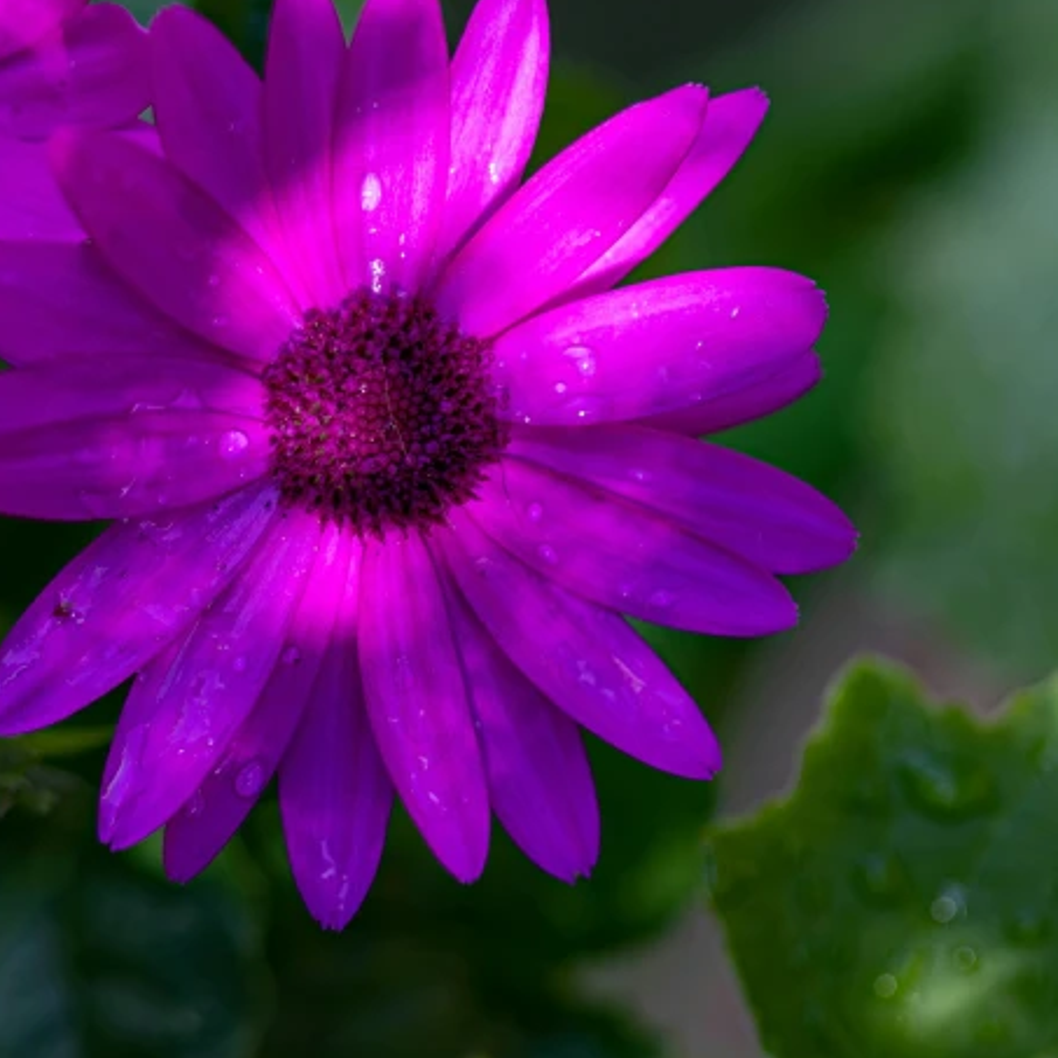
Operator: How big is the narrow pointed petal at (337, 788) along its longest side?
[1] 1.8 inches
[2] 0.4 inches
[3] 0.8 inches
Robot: 3
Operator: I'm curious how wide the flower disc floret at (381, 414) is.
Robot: 0.5 inches
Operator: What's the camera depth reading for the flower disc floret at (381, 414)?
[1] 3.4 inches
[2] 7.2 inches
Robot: 2
